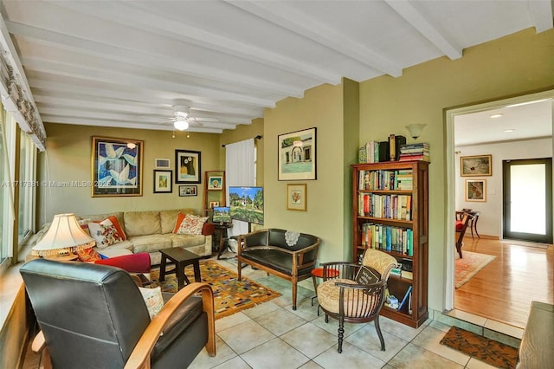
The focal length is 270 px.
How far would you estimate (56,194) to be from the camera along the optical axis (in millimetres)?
4789

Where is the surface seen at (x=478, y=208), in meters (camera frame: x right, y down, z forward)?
(5.29, 0.63, 7.16)

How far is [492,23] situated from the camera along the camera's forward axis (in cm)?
219

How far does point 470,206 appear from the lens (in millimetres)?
7301

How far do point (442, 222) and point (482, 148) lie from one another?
5.79 m

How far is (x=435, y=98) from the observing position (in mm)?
2846

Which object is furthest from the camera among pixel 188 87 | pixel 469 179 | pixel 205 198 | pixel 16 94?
pixel 469 179

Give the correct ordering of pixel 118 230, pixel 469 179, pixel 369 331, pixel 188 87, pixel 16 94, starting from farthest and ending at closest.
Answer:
pixel 469 179 > pixel 118 230 > pixel 188 87 > pixel 369 331 > pixel 16 94

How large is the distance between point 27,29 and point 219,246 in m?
4.38

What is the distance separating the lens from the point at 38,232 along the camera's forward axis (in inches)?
170

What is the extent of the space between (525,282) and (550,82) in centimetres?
293

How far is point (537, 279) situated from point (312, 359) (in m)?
3.82

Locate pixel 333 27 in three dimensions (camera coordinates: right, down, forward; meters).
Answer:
(0.45, -1.25, 2.17)

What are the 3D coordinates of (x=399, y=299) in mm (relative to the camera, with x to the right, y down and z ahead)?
(1344, 1259, 2990)

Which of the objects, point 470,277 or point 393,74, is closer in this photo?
point 393,74

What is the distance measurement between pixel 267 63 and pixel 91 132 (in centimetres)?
414

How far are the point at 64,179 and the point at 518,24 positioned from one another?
6423 millimetres

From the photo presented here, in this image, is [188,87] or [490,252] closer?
[188,87]

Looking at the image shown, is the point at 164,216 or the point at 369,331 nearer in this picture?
the point at 369,331

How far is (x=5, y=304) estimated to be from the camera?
1918mm

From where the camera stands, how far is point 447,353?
2.30m

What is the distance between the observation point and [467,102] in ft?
8.63

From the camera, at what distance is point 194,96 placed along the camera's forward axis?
375cm
